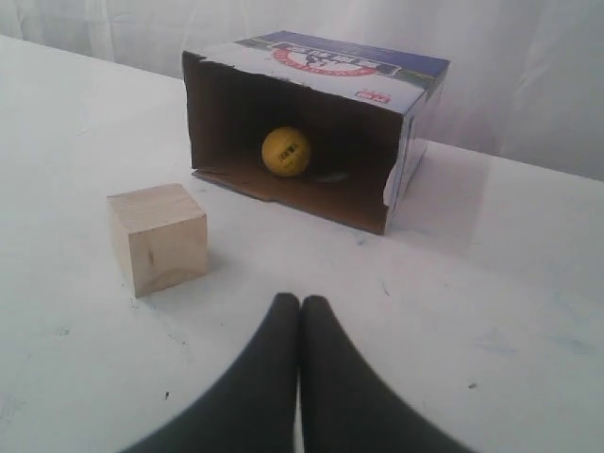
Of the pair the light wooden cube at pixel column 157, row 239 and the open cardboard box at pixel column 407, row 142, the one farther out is the open cardboard box.
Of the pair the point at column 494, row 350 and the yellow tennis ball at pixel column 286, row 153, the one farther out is the yellow tennis ball at pixel column 286, row 153.
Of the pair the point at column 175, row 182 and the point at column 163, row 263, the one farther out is the point at column 175, row 182.
